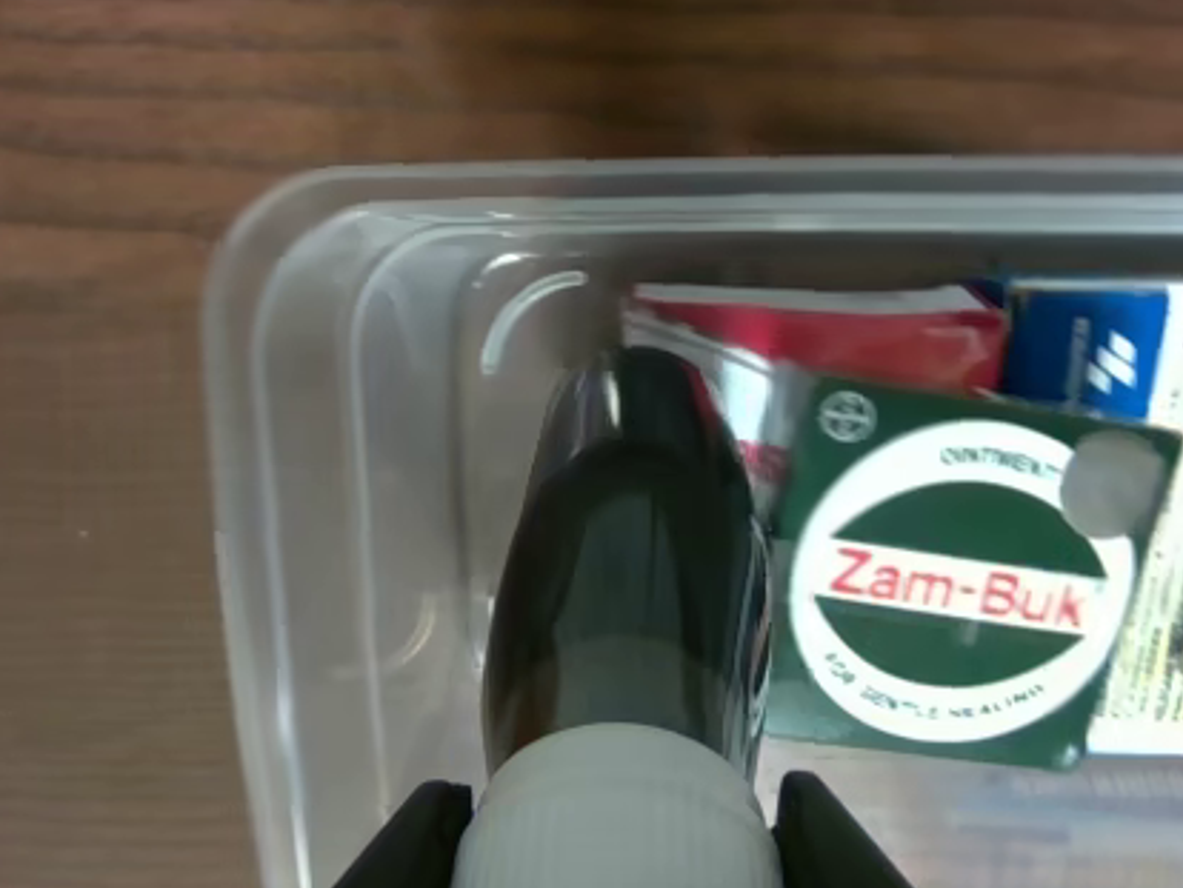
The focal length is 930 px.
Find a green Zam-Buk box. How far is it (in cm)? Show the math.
Pixel: (995, 629)
Endpoints: (944, 755), (990, 401)
Apparent span = sqrt((990 - 944)**2 + (755 - 401)**2) = 357 px
True span ~ 6.1 cm
Depth = focal length * true span / apparent span = 930 * 6.1 / 357 = 15.9 cm
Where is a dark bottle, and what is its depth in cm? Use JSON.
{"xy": [632, 595], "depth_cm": 10.5}
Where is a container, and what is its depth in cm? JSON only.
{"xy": [1152, 883], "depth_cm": 24.3}
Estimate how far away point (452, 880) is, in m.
0.081
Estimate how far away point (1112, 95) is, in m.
0.190
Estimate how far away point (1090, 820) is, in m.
0.238
